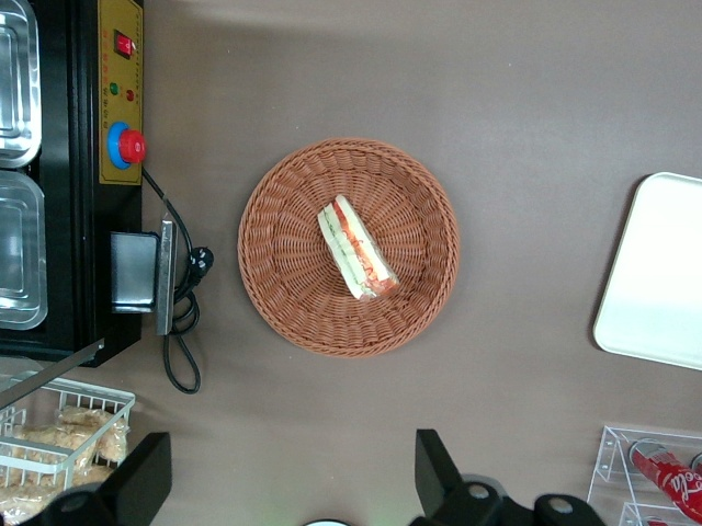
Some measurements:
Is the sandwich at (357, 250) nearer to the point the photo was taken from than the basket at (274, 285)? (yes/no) yes
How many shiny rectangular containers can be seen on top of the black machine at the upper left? Two
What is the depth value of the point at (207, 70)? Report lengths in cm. 57.9 cm
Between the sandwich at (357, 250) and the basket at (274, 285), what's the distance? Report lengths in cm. 15.0 cm
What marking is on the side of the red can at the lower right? White lettering
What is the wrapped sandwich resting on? A round brown wicker basket
